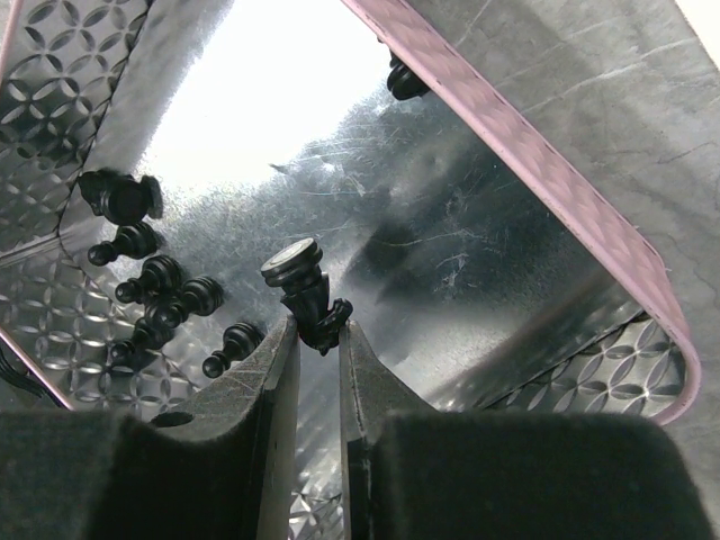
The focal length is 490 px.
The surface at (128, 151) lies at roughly 0.180 metres from the camera.
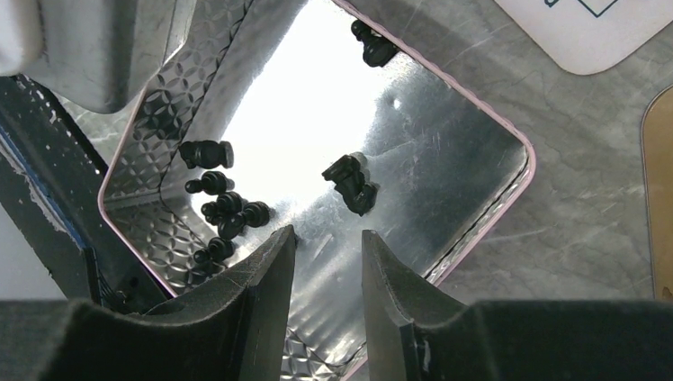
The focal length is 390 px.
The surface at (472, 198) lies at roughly 0.189 metres from the camera.
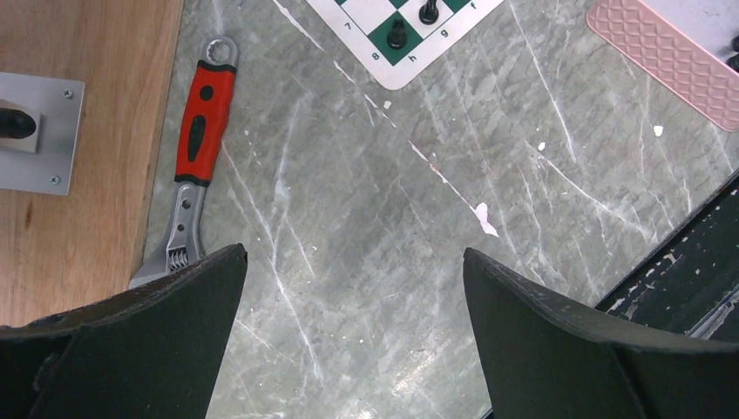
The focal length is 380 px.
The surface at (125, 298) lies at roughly 0.092 metres from the camera.
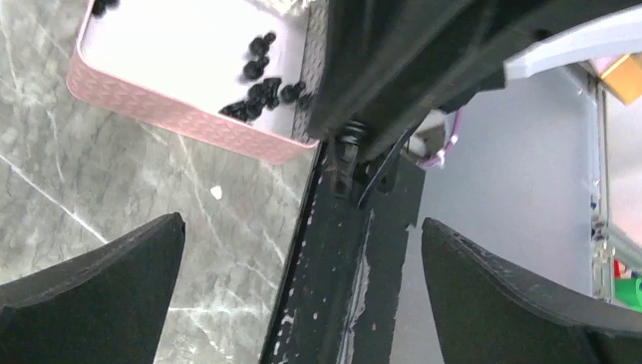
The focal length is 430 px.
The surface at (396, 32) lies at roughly 0.138 metres from the camera.
